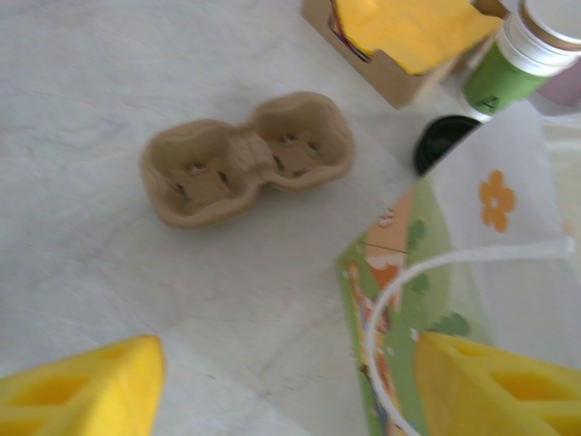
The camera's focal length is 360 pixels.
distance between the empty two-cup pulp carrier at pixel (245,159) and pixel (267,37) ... 0.24 m
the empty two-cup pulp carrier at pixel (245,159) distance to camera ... 0.35 m
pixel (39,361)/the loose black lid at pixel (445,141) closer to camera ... Pixel (39,361)
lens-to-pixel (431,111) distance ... 0.48 m
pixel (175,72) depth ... 0.45 m
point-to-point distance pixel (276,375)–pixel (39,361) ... 0.21 m
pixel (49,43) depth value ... 0.44 m
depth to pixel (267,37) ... 0.49 m
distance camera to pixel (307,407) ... 0.33 m
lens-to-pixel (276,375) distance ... 0.33 m
